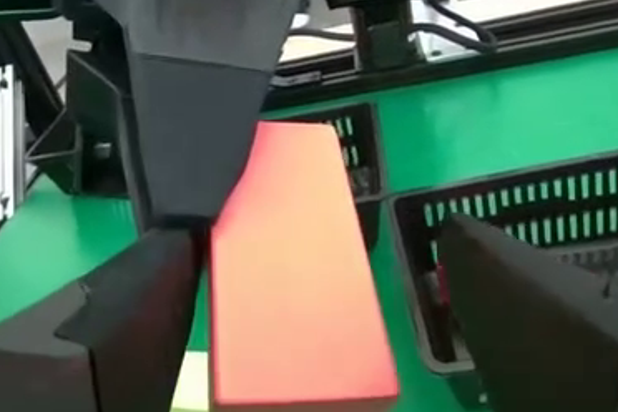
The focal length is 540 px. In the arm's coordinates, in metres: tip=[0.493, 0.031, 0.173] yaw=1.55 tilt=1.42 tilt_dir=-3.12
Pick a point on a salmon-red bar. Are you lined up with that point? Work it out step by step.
Salmon-red bar: pixel (303, 371)
Where the gripper would land if lowered straight down: (318, 234)
Error right in the picture ≈ -0.004 m
Error up in the picture ≈ -0.031 m
Picture right, in the arm's axes = (cos(yaw), sin(yaw)) = (cos(1.55), sin(1.55)) = (0.021, 1.000)
Picture up, in the arm's axes = (-sin(yaw), cos(yaw)) = (-1.000, 0.021)
Move = error right × picture right + error up × picture up = -0.004 × (0.021, 1.000) + (-0.031) × (-1.000, 0.021) = (0.031, -0.005) m
Target = tip + move = (0.493, 0.031) + (0.031, -0.005) = (0.524, 0.026) m
Distance to move = √(0.031² + (-0.005)²) = 0.031 m
Lined up (within 0.02 m)? 0.031 ≥ 0.02, so no
